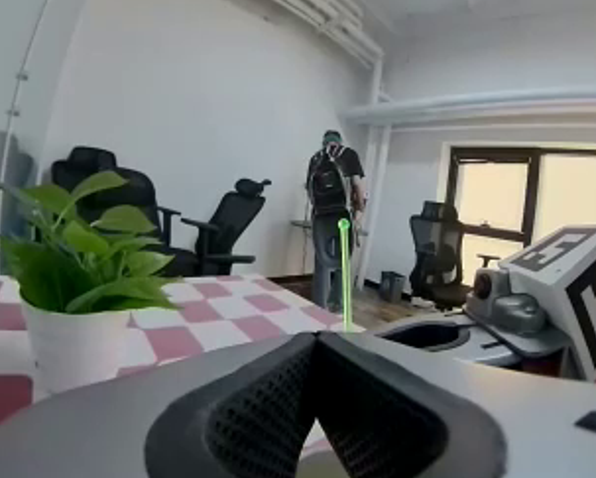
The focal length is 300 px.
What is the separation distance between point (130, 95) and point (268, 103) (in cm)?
124.7

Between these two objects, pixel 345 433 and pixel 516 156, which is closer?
pixel 345 433

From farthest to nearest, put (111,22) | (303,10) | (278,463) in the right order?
(303,10)
(111,22)
(278,463)

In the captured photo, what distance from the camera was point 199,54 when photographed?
6.882ft

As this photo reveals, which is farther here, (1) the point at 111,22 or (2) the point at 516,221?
(2) the point at 516,221

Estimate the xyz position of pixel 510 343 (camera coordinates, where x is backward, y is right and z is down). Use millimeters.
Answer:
(-143, 117, 63)

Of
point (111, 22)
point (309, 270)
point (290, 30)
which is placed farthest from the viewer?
point (309, 270)

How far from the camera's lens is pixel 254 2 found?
2255 mm

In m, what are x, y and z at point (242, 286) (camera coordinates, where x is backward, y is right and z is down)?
(-0.655, -0.121, 0.105)

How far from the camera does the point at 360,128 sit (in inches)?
133.63

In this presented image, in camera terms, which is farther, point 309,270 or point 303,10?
point 309,270

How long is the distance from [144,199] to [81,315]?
4.103 feet

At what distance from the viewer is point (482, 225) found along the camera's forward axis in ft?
9.106

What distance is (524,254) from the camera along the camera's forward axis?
18.4 cm

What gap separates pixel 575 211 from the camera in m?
2.110

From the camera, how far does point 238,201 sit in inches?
87.18

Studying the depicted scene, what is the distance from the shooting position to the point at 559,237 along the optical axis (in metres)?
0.169

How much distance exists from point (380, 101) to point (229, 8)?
1.912 m

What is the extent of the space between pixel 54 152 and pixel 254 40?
194.1 centimetres

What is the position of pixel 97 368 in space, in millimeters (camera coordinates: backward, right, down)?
(-253, -191, 130)

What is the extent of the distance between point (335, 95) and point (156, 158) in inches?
83.43

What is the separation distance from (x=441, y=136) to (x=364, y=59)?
1266 millimetres

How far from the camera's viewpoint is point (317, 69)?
113.60 inches
